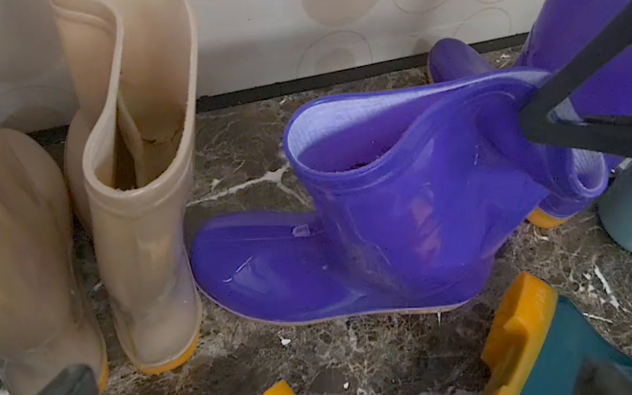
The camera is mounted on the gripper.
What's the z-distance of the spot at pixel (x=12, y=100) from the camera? 0.524 m
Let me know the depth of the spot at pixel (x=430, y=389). 0.459 m
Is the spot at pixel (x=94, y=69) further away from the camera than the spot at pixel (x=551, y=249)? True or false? false
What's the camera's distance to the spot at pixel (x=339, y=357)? 0.463 m
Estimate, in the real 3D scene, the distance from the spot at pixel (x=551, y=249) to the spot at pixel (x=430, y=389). 0.188 m
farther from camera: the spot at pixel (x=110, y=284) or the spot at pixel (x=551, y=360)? the spot at pixel (x=551, y=360)
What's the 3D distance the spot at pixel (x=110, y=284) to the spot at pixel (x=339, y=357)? 0.228 m
